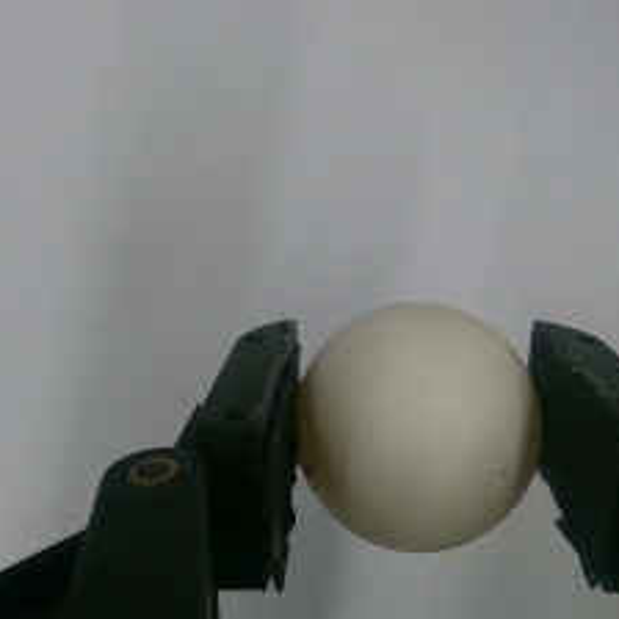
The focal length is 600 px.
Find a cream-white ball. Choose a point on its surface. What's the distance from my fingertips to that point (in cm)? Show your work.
Where the fingertips would meet: pixel (413, 371), depth ≈ 11.4 cm
Cream-white ball: pixel (421, 426), depth ≈ 7.6 cm
Ahead = object depth - fingertip depth = 7.6 - 11.4 = -3.8 cm
Right of the fingertips ≈ -0.2 cm
Down from the fingertips ≈ 0.5 cm
Distance = √(ahead² + right² + down²) = √((-3.8)² + (-0.2)² + 0.5²) = 3.8 cm
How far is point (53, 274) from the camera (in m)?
0.24
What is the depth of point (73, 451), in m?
0.23
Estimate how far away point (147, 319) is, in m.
0.23
